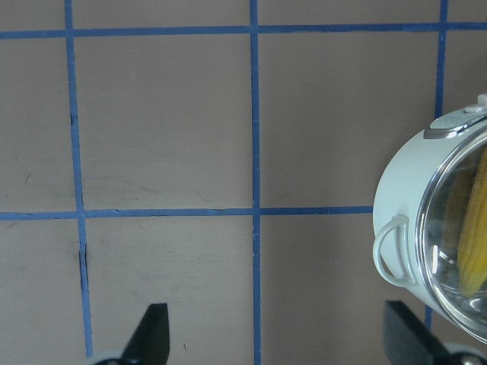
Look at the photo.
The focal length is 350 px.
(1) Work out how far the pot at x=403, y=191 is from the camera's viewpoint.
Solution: about 377 millimetres
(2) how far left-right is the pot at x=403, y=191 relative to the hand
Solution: 157 millimetres right
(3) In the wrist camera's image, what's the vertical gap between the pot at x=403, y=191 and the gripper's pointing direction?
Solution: 26 millimetres up
